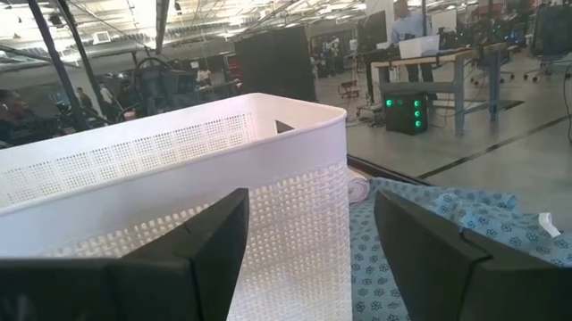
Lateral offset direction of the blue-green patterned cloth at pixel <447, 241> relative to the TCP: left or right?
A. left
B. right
B
